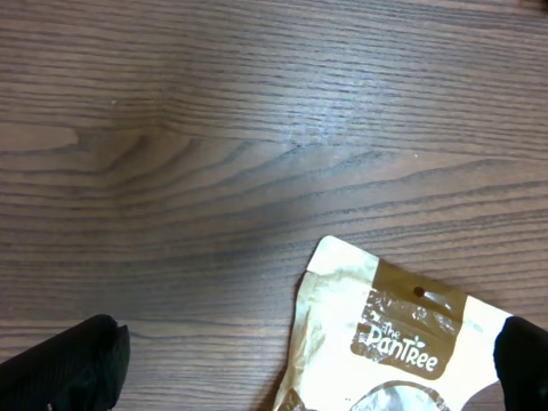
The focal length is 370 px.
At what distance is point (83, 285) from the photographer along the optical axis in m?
0.245

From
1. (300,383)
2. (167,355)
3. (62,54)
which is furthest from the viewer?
(167,355)

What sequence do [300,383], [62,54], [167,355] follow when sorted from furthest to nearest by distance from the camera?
[167,355] → [300,383] → [62,54]

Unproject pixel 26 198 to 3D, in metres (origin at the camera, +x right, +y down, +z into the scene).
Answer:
(-0.148, -0.004, 0.232)

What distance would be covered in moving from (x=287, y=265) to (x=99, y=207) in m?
0.124

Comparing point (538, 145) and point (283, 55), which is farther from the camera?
point (538, 145)

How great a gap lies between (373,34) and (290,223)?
0.129 m

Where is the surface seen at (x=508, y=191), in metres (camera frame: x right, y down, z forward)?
(0.166, -0.010, 0.250)

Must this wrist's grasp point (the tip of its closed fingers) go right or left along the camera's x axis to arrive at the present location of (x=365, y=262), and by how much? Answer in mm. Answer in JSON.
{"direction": "right", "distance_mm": 58}

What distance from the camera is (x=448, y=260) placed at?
0.848ft

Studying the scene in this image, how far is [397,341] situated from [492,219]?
0.362 feet

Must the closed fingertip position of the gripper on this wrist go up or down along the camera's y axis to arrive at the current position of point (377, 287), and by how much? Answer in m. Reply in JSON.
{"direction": "down", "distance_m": 0.021}

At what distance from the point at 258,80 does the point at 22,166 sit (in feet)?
0.489

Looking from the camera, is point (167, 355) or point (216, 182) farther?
point (167, 355)

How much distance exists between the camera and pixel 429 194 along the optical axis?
0.811 feet

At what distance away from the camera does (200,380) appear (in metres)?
0.265

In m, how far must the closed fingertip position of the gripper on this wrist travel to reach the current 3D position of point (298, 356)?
0.162

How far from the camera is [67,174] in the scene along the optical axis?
0.231m

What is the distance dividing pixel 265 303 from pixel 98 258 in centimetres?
11.1

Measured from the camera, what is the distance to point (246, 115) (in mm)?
230

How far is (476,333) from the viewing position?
0.247 meters

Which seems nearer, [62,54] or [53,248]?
[62,54]

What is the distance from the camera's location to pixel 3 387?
0.063 m

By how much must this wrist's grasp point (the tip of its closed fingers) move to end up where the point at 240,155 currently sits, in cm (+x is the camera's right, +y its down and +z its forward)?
(-2.6, -6.5, 14.0)

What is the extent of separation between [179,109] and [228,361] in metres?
0.173

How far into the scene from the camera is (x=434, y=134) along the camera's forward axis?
0.239 m

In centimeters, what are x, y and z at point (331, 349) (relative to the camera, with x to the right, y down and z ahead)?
(3.7, 9.3, 23.6)
